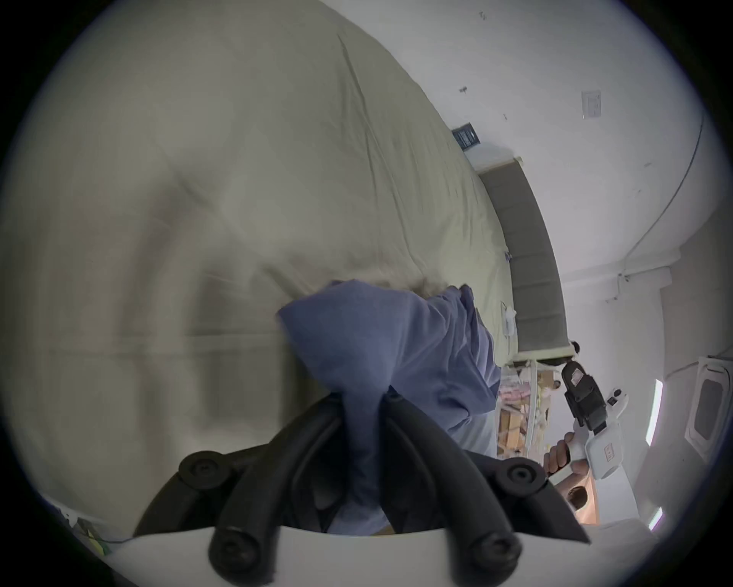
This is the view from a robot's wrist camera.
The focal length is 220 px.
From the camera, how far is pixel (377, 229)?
20.1 centimetres
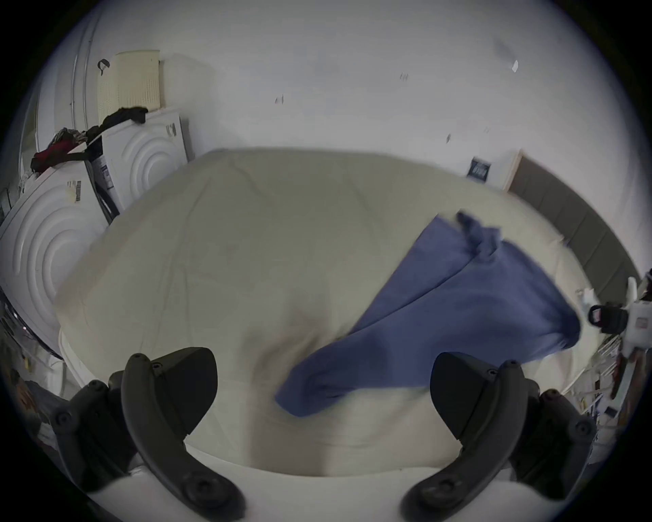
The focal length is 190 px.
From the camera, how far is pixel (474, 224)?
38.5 centimetres
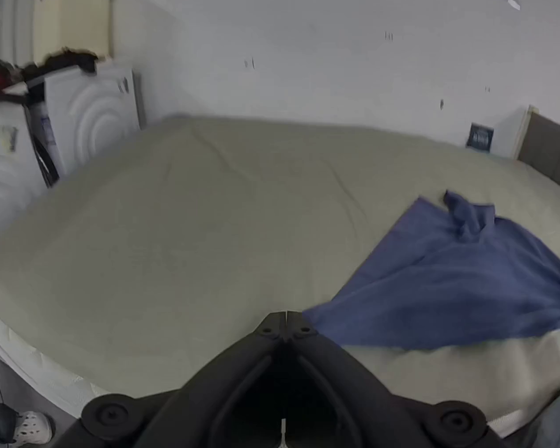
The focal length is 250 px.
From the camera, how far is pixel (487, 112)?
96.1 centimetres
